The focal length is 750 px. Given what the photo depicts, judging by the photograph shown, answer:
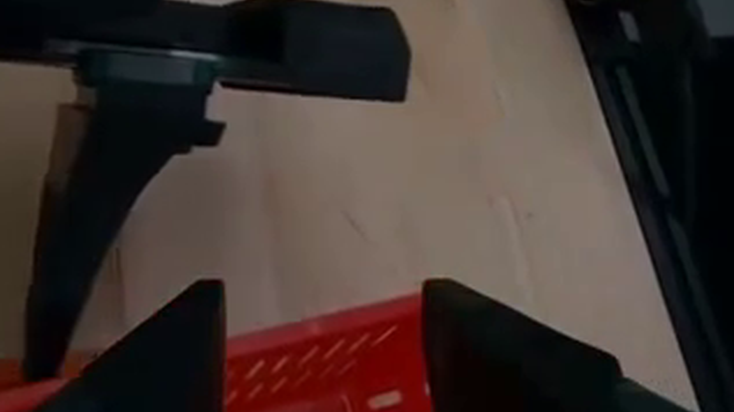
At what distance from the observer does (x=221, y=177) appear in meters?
0.234

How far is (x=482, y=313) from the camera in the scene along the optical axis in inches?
3.71

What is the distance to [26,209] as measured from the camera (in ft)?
0.668

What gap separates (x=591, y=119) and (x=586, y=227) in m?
0.049

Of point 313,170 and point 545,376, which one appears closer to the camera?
point 545,376

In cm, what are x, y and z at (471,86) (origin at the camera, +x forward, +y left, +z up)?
(29.4, -3.9, 4.6)

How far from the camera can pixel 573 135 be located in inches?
12.10

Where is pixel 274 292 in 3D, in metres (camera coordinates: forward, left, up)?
(0.228, 0.029, -0.026)

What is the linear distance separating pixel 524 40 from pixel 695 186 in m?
0.090

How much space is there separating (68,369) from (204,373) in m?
0.127

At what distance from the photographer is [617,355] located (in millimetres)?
277

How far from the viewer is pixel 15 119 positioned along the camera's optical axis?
0.211 metres

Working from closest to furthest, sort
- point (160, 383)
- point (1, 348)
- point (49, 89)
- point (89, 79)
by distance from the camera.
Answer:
point (160, 383)
point (89, 79)
point (1, 348)
point (49, 89)

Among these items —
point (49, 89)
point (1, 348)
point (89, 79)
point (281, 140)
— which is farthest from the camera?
point (281, 140)

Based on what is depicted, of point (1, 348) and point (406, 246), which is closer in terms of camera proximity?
point (1, 348)

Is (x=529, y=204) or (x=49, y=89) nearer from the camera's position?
(x=49, y=89)

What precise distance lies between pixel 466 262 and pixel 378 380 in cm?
6.5

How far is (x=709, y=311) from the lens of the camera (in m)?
0.299

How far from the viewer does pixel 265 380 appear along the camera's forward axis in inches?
7.38

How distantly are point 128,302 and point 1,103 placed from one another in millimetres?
71

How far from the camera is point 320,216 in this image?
245 millimetres

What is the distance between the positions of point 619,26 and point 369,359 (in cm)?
19.9

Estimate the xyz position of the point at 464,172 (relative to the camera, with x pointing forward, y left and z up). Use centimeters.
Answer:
(27.7, -3.4, 1.2)
